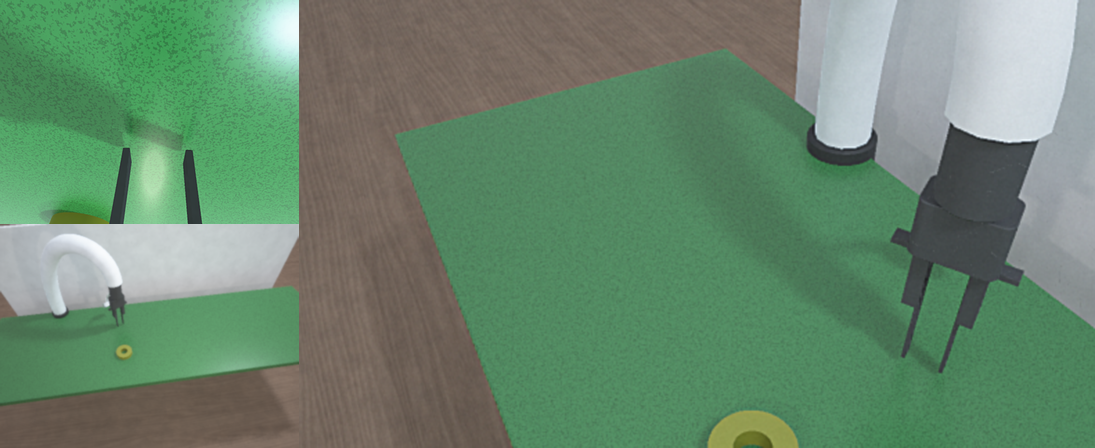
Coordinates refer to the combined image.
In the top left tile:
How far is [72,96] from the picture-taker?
0.313 feet

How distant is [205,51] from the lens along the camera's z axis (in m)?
0.074

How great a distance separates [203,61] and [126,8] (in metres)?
0.034

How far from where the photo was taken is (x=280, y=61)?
7.4cm

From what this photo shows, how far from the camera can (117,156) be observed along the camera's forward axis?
129 mm

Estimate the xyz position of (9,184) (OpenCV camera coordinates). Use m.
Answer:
(-0.123, 0.063, 0.173)

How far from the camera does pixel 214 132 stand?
105 mm

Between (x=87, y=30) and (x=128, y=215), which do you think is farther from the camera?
(x=128, y=215)

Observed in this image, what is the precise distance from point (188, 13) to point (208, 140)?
0.069 metres

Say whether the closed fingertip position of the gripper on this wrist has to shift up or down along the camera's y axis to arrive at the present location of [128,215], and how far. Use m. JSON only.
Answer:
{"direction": "down", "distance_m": 0.083}

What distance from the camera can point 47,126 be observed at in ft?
0.372

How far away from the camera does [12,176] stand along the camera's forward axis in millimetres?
162

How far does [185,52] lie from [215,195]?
127 millimetres

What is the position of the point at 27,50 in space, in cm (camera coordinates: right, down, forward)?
(-5.0, -2.5, 8.1)

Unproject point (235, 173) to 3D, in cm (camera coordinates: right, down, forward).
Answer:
(5.8, 4.1, 13.1)

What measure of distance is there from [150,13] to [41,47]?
0.151 ft

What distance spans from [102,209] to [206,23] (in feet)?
0.643

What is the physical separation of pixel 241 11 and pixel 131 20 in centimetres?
3.7

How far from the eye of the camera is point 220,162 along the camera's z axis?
4.85 inches

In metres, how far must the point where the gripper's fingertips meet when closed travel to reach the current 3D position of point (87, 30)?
0.072

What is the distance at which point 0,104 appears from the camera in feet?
0.342
